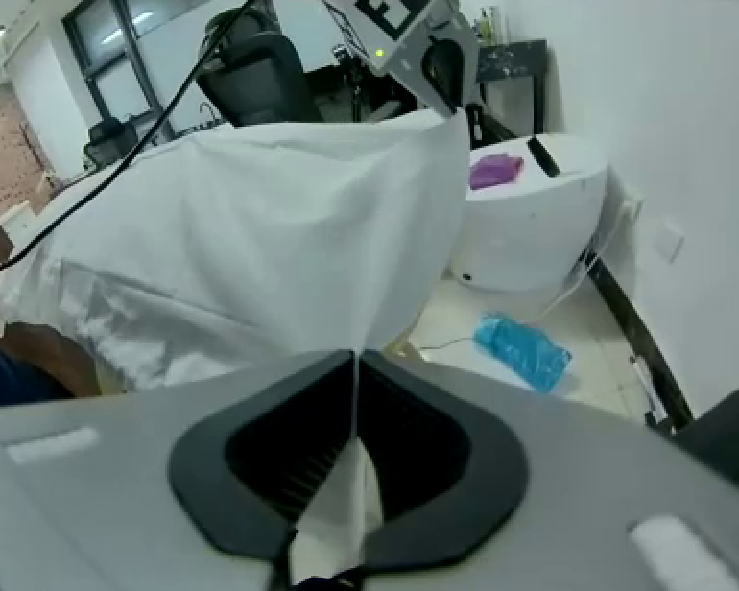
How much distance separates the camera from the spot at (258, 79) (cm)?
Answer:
64.4
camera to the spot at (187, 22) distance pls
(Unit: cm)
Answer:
169.2
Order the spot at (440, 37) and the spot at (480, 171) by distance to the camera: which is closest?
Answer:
spot at (440, 37)
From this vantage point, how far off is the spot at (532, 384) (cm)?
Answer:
86.4
